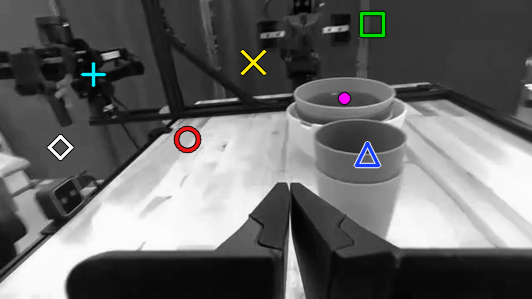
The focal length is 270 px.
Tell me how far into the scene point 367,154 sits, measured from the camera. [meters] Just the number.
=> 0.202
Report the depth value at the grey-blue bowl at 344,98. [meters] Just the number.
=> 0.480
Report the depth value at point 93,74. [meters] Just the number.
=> 0.777
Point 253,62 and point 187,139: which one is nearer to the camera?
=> point 187,139
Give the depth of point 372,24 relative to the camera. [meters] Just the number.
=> 1.518
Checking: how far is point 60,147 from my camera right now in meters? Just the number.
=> 1.692
